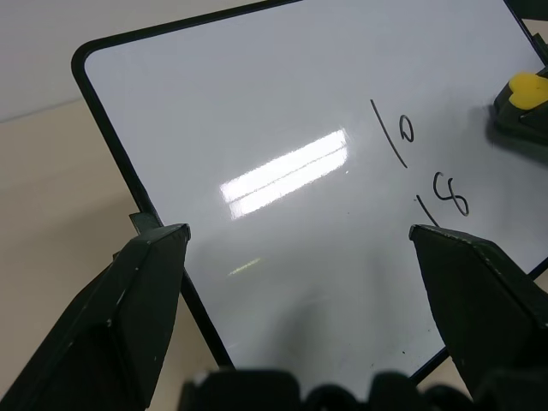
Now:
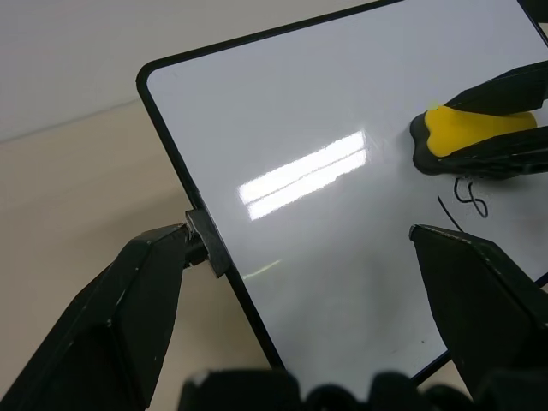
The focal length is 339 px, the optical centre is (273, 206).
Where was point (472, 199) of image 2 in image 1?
[452, 195]
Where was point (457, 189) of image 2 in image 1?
[436, 186]
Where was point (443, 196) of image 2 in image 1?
[422, 194]
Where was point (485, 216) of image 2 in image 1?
[465, 213]
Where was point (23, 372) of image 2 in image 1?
on the gripper
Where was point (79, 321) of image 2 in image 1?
on the gripper
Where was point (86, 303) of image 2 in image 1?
on the gripper
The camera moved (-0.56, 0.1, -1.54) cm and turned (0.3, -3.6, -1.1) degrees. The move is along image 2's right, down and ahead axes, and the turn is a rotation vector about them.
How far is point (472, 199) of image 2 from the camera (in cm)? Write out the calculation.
In image 1: (452, 195)
Lens distortion: small
Corrected for the turn = (452, 195) rotated by (-0.3, 3.6, 1.1) degrees = (480, 200)
Disparity in x = 480 − 472 = 8 px, too small to triangulate
Depth ≈ 17.9 cm
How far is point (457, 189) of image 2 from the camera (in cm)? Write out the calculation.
In image 1: (436, 186)
Lens distortion: small
Corrected for the turn = (436, 186) rotated by (-0.3, 3.6, 1.1) degrees = (463, 191)
Disparity in x = 463 − 457 = 6 px, too small to triangulate
Depth ≈ 17.8 cm
